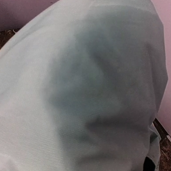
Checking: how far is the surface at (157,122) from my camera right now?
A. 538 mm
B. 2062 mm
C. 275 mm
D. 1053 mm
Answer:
A. 538 mm
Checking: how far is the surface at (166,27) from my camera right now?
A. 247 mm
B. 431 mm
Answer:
B. 431 mm
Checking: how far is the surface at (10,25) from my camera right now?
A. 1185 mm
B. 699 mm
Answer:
B. 699 mm
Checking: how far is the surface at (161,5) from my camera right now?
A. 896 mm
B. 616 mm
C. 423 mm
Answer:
C. 423 mm
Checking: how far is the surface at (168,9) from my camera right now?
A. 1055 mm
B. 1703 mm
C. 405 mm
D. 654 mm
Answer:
C. 405 mm
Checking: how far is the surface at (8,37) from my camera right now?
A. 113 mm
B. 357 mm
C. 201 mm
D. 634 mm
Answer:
D. 634 mm
